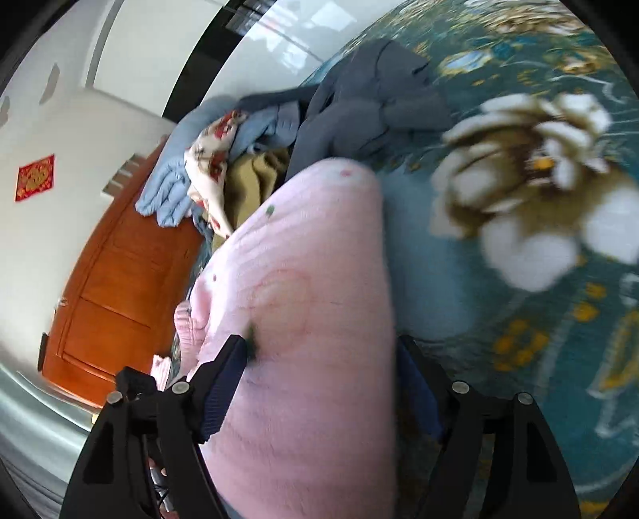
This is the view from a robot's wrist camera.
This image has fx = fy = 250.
[request] Camera-to-surface at (x=280, y=214) range? Tell me briefly.
[reply] Maybe 170 mm.
[request] At which pixel can you see an orange wooden door, and how far away, in millimetres?
[reply] (x=120, y=288), 820 mm
[request] Estimate the distance between the camera and the dark grey garment located at (x=368, y=103). Tell me briefly.
[reply] It's 168 mm away.
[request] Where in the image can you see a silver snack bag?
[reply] There isn't a silver snack bag in this view.
[request] The surface at (x=437, y=202) or the light blue garment located at (x=175, y=179): which one is farther away from the camera? Tell me briefly.
[reply] Probably the light blue garment located at (x=175, y=179).
